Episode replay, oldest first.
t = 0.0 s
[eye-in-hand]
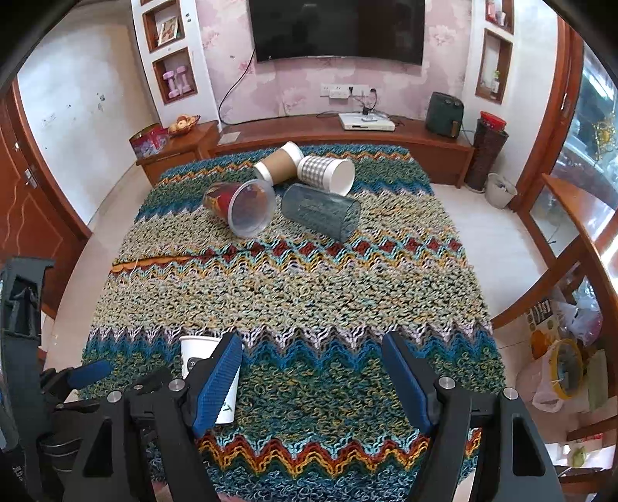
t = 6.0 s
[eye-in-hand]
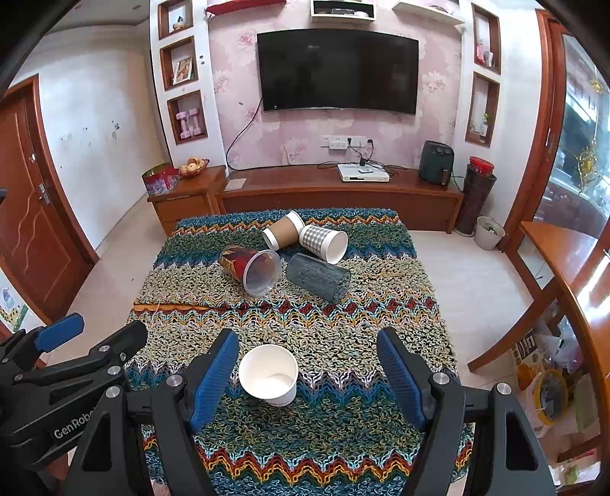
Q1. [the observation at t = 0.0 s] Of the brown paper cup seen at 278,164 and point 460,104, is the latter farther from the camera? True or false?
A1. True

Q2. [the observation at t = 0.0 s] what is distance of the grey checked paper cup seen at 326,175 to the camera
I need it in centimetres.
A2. The z-distance from the camera to the grey checked paper cup seen at 326,175 is 36.2 centimetres.

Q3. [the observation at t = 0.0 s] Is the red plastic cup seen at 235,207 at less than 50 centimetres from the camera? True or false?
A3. True

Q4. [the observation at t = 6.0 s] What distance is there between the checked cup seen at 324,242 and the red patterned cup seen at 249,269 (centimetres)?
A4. Going straight from the checked cup seen at 324,242 to the red patterned cup seen at 249,269 covers 15.3 centimetres.

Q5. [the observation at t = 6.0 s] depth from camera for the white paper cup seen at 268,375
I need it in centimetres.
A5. The white paper cup seen at 268,375 has a depth from the camera of 32.2 centimetres.

